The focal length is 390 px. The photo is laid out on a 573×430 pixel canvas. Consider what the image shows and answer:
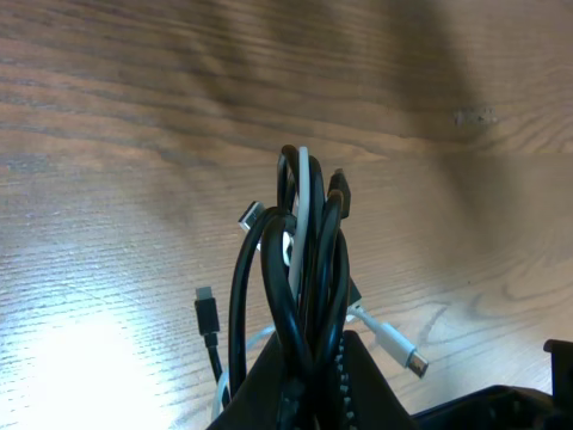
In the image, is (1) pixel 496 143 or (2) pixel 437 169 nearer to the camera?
(2) pixel 437 169

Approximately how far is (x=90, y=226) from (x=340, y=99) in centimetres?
21.3

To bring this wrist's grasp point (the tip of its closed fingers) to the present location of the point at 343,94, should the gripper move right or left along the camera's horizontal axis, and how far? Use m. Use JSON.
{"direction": "right", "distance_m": 0.042}

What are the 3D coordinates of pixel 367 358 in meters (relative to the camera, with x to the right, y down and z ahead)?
(0.016, 0.029, 0.077)

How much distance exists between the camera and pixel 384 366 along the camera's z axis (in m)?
0.417

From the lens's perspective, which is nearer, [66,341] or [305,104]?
[66,341]

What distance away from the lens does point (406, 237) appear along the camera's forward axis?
39.9 cm

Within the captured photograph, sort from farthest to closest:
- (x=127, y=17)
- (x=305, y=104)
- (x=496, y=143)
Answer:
1. (x=496, y=143)
2. (x=305, y=104)
3. (x=127, y=17)

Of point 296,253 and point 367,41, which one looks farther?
point 367,41

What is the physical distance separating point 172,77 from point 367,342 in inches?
11.99

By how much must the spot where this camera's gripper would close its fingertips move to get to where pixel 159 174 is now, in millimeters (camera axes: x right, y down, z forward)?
(-90, -60, 168)

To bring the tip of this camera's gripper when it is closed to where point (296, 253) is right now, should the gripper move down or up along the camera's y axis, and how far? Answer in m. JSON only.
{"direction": "up", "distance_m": 0.024}

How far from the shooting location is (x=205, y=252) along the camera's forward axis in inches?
11.37

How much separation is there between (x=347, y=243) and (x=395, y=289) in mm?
91

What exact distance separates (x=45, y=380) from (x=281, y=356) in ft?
0.778

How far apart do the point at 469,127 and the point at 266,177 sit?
26.4 cm

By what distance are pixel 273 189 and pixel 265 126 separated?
0.049 m

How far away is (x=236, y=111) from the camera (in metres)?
0.283

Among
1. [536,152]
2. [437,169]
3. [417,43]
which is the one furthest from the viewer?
[536,152]

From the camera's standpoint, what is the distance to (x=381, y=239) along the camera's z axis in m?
0.381

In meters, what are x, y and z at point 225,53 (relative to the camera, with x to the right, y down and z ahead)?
(-0.042, -0.112, 0.272)

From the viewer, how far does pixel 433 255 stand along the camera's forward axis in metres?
0.429

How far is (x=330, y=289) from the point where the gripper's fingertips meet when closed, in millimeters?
16

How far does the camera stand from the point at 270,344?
8.4 centimetres

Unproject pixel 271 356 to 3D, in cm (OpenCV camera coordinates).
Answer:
(-0.3, 2.8, 7.8)

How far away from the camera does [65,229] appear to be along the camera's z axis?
0.241m

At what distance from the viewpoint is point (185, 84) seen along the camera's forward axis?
0.262m
